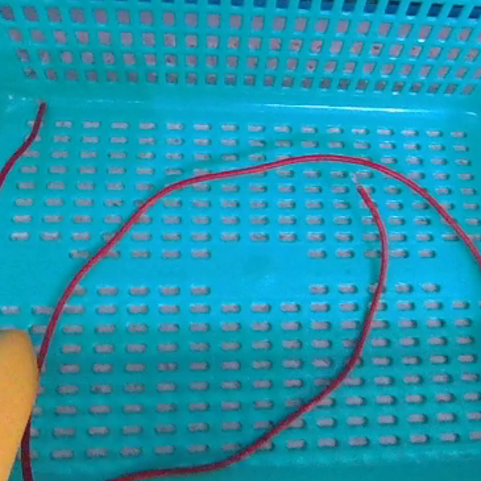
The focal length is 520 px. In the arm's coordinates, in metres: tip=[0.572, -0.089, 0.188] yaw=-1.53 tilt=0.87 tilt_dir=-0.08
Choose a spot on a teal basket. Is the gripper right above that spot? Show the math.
Teal basket: at (258, 8)
Spot straight below the gripper: (217, 373)
Error right in the picture ≈ 0.009 m
Error up in the picture ≈ 0.159 m
Picture right, in the arm's axes = (cos(yaw), sin(yaw)) = (cos(-1.53), sin(-1.53)) = (0.041, -0.999)
Picture up, in the arm's axes = (-sin(yaw), cos(yaw)) = (0.999, 0.041)
Move = error right × picture right + error up × picture up = 0.009 × (0.041, -0.999) + 0.159 × (0.999, 0.041) = (0.159, -0.002) m
Target = tip + move = (0.572, -0.089) + (0.159, -0.002) = (0.731, -0.091) m
Length of the move = √(0.159² + (-0.002)²) = 0.159 m
Lined up (within 0.02 m)? 0.159 ≥ 0.02, so no
